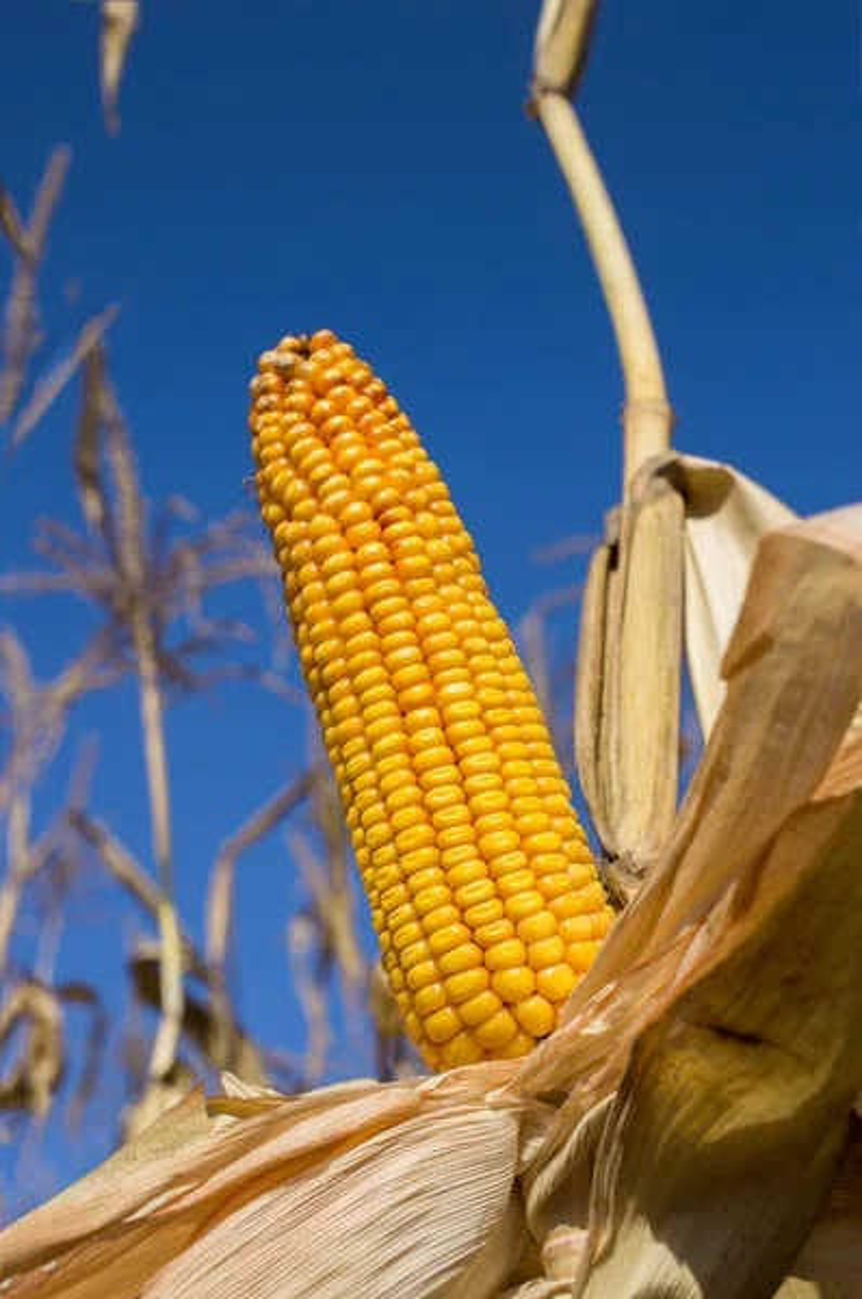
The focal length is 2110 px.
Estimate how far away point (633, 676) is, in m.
0.558
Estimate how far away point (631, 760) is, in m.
0.537
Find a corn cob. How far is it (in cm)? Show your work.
Location: (419, 715)
Edge pixels: (302, 338), (523, 1053)
Apparent size = sqrt((523 - 302)^2 + (1053 - 338)^2) = 748 px
Physical size ≈ 17.5 cm
Depth = focal length * physical size / apparent size = 2110 * 17.5 / 748 = 49.4 cm
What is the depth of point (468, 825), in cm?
47.8
